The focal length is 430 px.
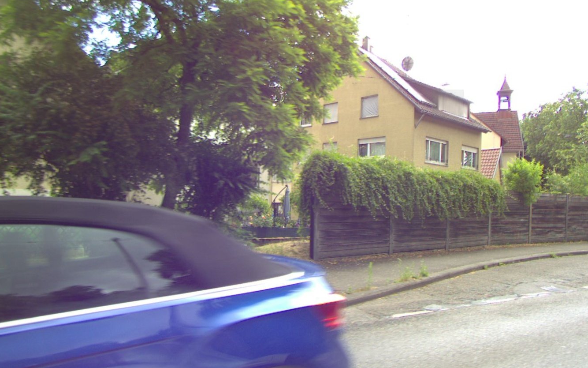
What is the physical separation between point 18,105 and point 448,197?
39.9 feet

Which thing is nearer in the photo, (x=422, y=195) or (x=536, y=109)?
(x=422, y=195)

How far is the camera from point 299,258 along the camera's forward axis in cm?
226

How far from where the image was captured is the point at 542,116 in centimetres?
7351

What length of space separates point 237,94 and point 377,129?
74.4ft

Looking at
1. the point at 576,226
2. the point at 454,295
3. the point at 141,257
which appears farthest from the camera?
the point at 576,226

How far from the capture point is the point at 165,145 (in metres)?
7.51

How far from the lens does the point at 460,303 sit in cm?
727

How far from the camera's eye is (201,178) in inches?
334

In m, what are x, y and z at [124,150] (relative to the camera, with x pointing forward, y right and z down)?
(6.01, -2.43, -0.47)

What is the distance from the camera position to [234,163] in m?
9.06

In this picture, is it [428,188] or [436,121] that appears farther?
[436,121]

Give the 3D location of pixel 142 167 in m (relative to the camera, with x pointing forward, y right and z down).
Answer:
(6.90, -2.48, -0.25)

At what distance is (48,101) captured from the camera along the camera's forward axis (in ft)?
18.0

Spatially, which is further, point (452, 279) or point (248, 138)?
point (248, 138)

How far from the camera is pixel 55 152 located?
6.13 m

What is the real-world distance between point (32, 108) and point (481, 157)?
117ft

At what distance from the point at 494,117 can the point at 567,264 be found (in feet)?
151

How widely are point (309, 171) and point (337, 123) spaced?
1949cm

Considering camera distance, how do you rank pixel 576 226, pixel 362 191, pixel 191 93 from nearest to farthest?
pixel 191 93, pixel 362 191, pixel 576 226

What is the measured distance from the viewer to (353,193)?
11110 mm

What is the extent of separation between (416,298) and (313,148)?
4.70 meters

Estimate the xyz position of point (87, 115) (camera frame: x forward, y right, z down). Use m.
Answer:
(5.87, -2.91, -0.93)
